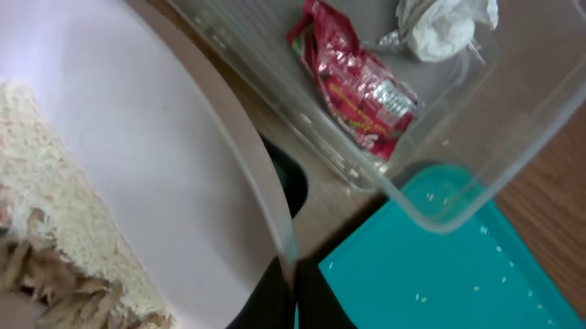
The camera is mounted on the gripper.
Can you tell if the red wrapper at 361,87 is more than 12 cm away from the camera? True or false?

True.

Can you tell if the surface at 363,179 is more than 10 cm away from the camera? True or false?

True.

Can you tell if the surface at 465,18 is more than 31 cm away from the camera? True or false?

False.

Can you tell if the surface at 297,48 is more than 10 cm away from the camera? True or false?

True.

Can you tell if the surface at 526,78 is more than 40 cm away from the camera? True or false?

False.

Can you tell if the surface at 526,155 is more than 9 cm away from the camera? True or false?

True.

